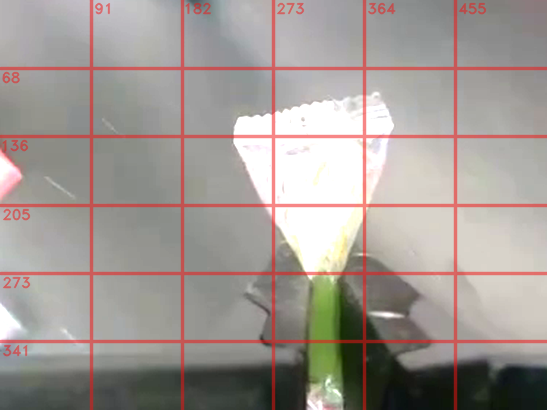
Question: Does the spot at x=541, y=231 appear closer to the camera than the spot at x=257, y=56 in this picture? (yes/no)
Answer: Yes.

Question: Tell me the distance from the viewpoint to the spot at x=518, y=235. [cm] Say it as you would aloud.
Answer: Fourteen centimetres.

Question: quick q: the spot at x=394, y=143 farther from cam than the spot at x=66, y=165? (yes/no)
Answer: No.

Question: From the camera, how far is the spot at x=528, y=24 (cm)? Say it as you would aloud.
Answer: Sixteen centimetres.

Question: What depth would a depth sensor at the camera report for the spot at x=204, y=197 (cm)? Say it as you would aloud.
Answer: Eighteen centimetres.

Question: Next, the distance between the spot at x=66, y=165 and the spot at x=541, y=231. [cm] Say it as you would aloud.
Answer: Eighteen centimetres.

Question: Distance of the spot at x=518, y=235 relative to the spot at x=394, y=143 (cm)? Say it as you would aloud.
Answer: Five centimetres.

